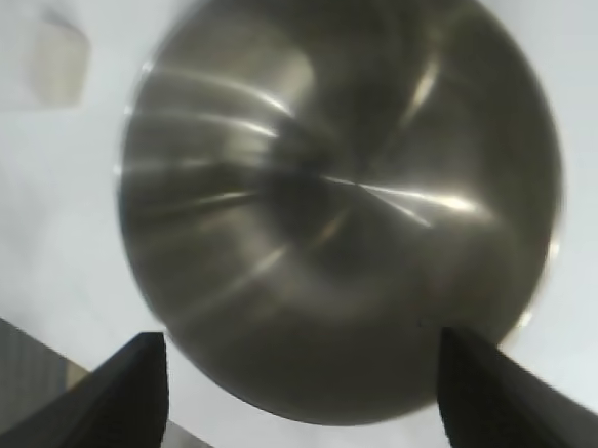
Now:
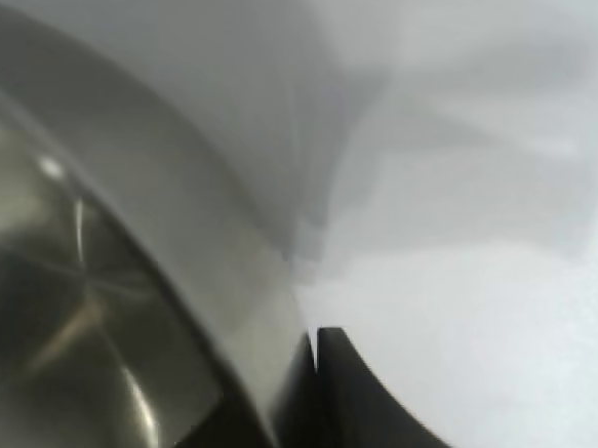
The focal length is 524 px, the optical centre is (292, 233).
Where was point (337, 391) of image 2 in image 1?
on the gripper
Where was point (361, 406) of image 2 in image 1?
on the gripper
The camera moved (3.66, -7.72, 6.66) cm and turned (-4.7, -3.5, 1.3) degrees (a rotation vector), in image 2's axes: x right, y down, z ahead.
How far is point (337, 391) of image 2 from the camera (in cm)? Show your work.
Match in image 1: it moves with the camera, so can't triangulate
Estimated depth ≈ 9.0 cm
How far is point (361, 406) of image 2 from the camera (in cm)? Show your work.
Match in image 1: it moves with the camera, so can't triangulate
Estimated depth ≈ 8.4 cm
